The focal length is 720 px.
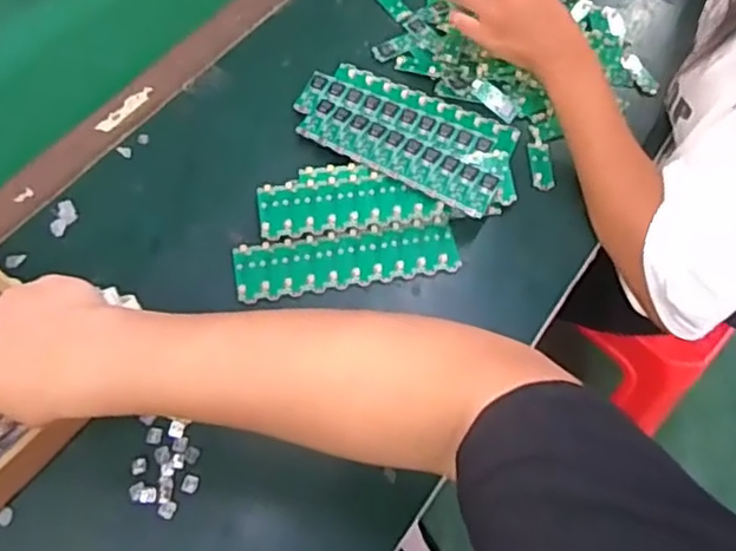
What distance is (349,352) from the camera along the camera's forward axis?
1.279 ft

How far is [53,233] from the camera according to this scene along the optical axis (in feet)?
1.945

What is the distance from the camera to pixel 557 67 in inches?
23.51

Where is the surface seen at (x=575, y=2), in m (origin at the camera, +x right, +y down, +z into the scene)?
(0.213, -0.282, 0.715)

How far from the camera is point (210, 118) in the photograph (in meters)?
0.648

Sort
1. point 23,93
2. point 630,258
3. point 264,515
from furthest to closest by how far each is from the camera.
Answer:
point 23,93
point 630,258
point 264,515

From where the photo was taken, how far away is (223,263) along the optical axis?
59.3 centimetres

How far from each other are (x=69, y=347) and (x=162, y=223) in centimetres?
21.5

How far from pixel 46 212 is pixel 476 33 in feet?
1.315

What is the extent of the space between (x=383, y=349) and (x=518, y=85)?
384 mm

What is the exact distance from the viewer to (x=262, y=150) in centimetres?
63.8

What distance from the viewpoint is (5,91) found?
67.9 centimetres

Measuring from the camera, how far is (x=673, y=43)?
0.729m

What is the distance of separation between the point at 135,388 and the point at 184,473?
0.147 m

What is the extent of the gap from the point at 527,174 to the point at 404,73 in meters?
0.156

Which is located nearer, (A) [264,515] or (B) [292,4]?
(A) [264,515]

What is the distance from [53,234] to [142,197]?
0.077 meters

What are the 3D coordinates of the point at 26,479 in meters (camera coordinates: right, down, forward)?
(-0.237, 0.138, 0.512)

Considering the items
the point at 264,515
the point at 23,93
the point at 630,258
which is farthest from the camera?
the point at 23,93

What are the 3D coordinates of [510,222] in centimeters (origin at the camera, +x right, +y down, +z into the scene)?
(12.3, -4.9, 62.5)

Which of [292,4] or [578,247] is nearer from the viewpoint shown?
[578,247]

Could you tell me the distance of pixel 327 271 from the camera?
23.28 inches

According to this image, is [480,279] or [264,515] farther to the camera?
[480,279]
